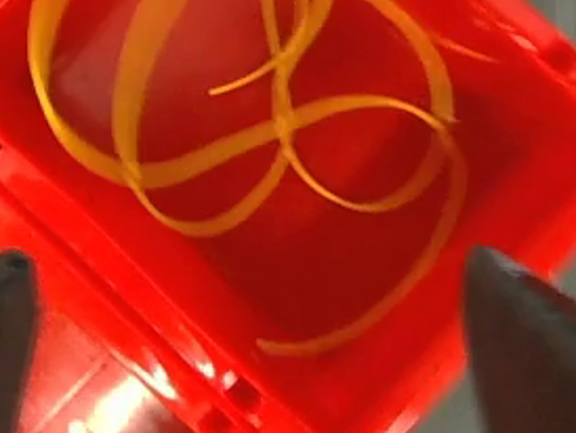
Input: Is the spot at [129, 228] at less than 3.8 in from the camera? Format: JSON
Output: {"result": false}
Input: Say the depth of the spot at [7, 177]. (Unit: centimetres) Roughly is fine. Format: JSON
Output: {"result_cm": 20}
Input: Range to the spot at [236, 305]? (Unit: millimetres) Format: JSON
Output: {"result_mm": 253}
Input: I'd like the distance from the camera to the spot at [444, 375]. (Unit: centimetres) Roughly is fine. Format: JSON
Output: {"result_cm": 20}
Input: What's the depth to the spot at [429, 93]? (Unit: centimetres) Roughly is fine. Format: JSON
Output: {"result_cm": 27}
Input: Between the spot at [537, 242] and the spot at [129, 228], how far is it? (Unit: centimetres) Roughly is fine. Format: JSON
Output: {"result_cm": 10}
